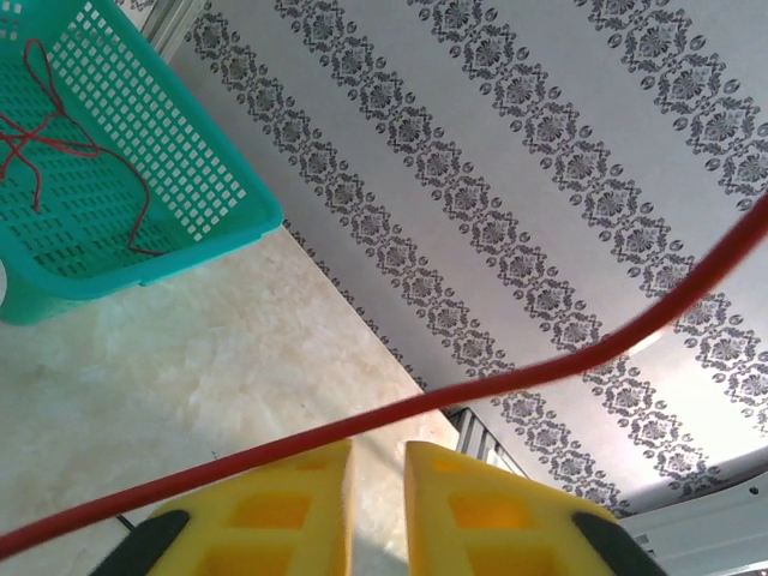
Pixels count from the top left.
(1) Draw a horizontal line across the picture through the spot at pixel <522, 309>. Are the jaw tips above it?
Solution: no
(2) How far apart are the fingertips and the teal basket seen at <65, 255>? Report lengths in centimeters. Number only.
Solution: 39.8
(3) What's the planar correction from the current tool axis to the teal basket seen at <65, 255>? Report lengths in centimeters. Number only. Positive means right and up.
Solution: -26.1, -7.1
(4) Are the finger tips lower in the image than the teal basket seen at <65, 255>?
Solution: yes
